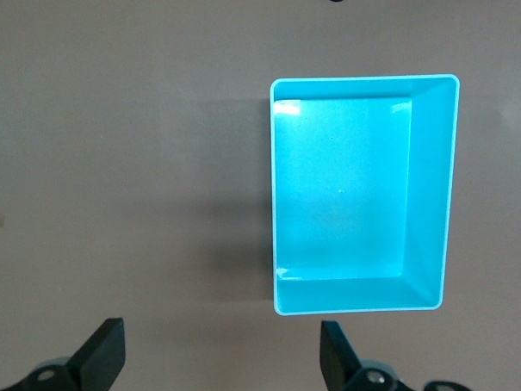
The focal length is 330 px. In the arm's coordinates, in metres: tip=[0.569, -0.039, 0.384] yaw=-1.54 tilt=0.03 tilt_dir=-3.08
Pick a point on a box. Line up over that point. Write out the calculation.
Box: pixel (431, 189)
Spot straight below the gripper: (238, 210)
Error right in the image ≈ 0.278 m
Error up in the image ≈ 0.038 m
Image right, in the arm's axes = (cos(yaw), sin(yaw)) = (cos(-1.54), sin(-1.54)) = (0.031, -1.000)
Image up, in the arm's axes = (-sin(yaw), cos(yaw)) = (1.000, 0.031)
Move = error right · image right + error up · image up = 0.278 · (0.031, -1.000) + 0.038 · (1.000, 0.031) = (0.047, -0.277) m
Goal = tip + move = (0.569, -0.039) + (0.047, -0.277) = (0.616, -0.316) m
Length of the move = √(0.047² + (-0.277)²) = 0.281 m
Lined up to begin with (within 0.02 m)? 0.281 ≥ 0.02, so no
